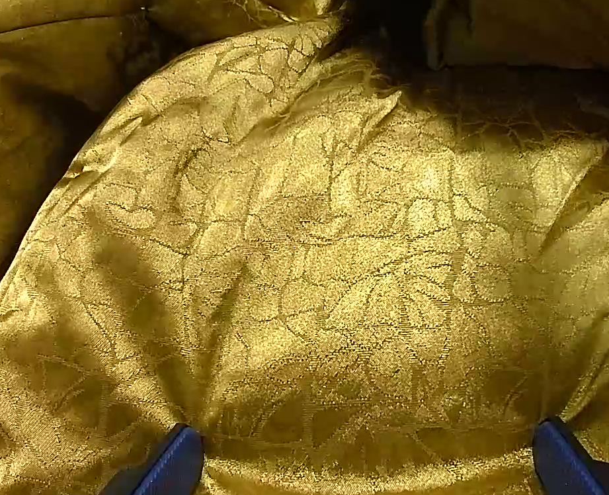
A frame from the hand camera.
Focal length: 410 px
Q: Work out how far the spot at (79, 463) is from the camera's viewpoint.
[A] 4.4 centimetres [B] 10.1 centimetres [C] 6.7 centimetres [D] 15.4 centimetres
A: B
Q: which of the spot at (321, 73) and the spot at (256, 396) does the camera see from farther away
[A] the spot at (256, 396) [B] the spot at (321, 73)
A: B
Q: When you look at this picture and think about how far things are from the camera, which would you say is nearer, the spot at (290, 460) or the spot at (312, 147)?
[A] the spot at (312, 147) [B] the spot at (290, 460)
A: B
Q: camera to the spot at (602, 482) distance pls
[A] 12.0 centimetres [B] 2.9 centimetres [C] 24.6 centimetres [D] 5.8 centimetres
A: D
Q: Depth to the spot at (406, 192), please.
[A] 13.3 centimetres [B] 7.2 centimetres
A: A
